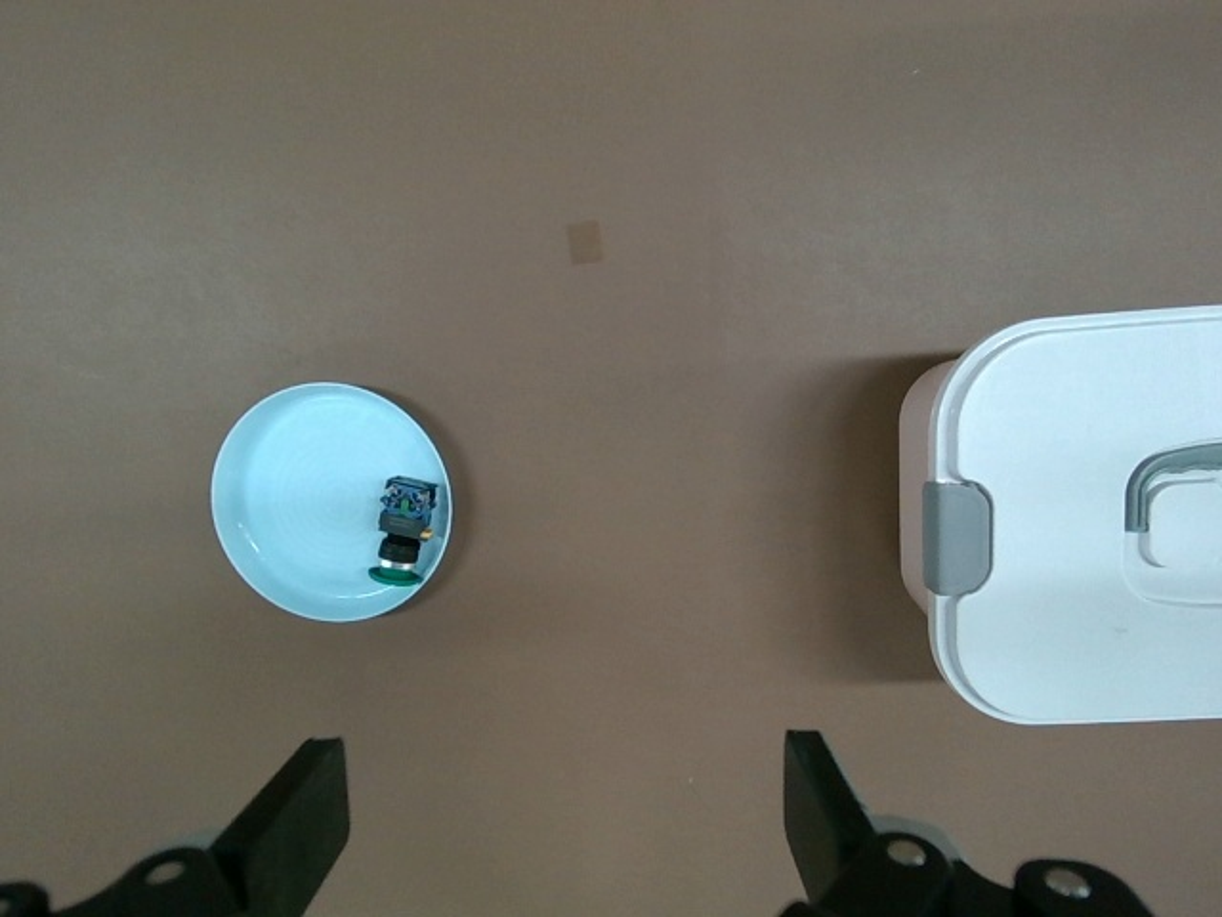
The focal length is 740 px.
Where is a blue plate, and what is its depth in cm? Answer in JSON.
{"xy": [289, 501], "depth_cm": 58.0}
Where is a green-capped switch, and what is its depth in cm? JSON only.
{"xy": [403, 526], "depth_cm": 55.0}
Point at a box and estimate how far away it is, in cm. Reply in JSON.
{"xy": [1079, 518], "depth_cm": 41.6}
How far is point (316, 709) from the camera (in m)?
0.61
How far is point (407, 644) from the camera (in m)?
0.60
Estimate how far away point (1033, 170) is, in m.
0.53
